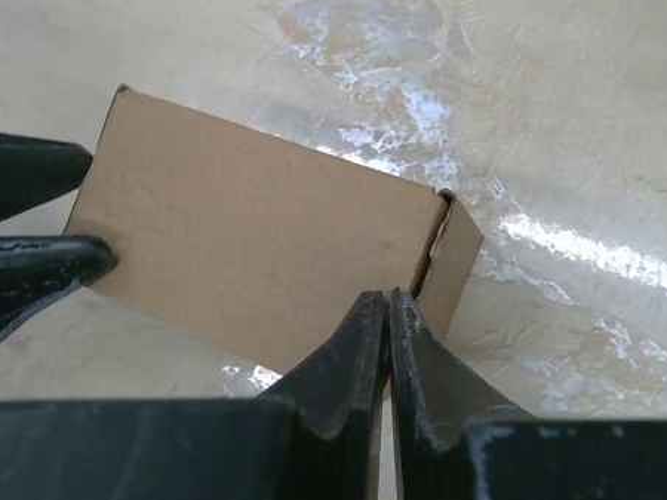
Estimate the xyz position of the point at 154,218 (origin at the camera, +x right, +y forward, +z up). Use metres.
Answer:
(-0.052, 0.176, 0.009)

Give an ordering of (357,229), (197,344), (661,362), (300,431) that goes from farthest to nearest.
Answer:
(197,344), (661,362), (357,229), (300,431)

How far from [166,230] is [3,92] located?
0.224 metres

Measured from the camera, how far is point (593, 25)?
239 millimetres

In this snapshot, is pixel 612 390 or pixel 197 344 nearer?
pixel 612 390

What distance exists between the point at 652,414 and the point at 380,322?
0.088 meters

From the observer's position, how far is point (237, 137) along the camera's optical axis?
16.8cm

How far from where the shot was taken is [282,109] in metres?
0.281

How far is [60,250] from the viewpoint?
0.537ft

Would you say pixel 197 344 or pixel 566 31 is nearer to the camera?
pixel 566 31

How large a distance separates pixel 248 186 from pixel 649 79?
0.578 ft

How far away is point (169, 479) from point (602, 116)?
245 millimetres

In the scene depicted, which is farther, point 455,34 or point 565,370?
point 455,34

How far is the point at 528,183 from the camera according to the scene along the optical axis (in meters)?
0.241

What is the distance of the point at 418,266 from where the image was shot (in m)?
0.149

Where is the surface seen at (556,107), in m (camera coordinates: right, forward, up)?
(0.095, 0.240, 0.061)

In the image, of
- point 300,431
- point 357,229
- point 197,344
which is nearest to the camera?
point 300,431

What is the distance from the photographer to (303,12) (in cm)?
28.3

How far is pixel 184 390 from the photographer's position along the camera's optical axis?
0.919ft

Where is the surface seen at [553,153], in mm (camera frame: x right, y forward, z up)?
(93, 239, 41)

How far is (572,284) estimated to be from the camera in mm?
231

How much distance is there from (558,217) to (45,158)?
0.188m

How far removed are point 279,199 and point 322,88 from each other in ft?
0.425
